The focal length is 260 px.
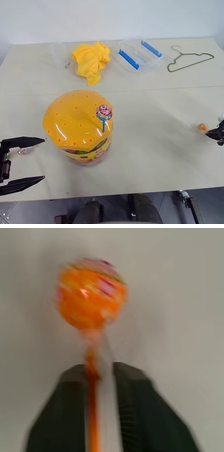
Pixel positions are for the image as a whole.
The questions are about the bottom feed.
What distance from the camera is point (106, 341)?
102mm

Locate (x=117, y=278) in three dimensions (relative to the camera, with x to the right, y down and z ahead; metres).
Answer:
(0.002, -0.021, 0.089)

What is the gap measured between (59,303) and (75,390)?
31 mm

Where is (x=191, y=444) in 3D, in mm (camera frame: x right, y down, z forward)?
(20, 27, 66)

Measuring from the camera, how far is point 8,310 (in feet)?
0.317

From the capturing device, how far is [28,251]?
99mm

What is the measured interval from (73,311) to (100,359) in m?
0.025

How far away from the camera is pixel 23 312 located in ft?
0.321

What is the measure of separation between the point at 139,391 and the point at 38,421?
0.098 feet

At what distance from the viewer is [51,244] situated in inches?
3.94

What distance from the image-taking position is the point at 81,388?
0.075 meters

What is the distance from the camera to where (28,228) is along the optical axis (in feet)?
0.324

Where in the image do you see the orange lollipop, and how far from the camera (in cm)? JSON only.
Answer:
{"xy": [91, 297], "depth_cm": 8.3}

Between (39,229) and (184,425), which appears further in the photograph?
(39,229)

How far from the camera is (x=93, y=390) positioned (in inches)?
3.59
